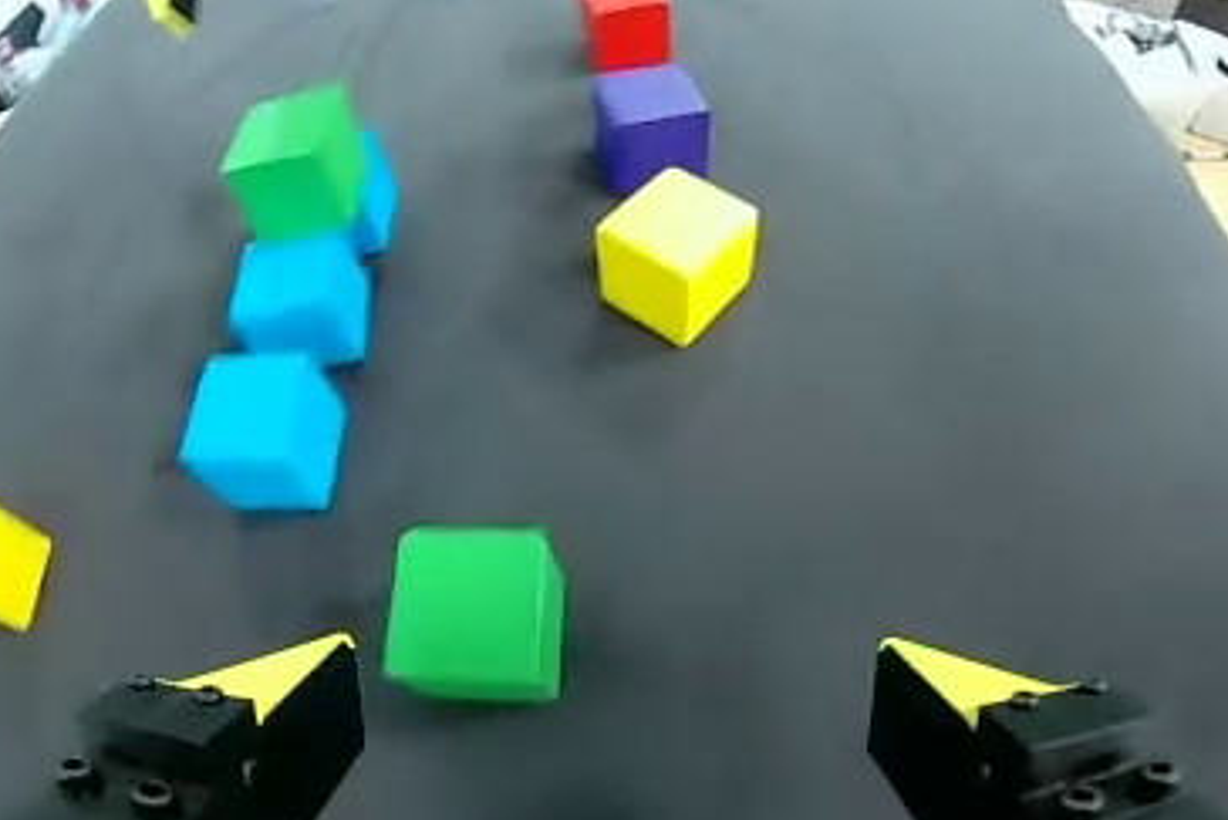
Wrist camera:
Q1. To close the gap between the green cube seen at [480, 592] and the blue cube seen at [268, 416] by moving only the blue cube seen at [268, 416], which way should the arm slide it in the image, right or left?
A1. Right

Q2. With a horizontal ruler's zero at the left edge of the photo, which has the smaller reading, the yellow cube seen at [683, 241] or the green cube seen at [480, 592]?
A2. The green cube

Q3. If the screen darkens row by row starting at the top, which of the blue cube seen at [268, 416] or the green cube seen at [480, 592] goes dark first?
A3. The blue cube

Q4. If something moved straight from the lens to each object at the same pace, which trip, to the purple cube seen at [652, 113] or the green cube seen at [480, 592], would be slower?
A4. The purple cube

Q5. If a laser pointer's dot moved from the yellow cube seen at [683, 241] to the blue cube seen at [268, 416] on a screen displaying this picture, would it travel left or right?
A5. Left

